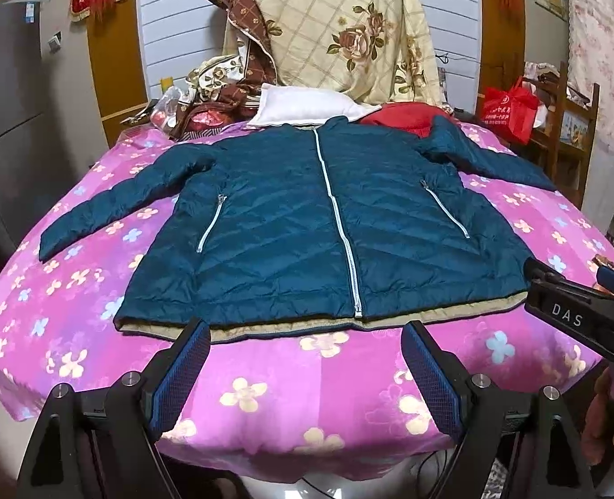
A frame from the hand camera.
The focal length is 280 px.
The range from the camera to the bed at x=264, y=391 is 21.7 centimeters.
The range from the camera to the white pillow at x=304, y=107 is 83.5 centimeters.
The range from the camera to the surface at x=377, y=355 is 24.2 centimeters.
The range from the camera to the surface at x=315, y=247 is 31.6 centimeters.
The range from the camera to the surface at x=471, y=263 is 29.2 centimeters.
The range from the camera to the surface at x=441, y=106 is 98.7 centimeters.
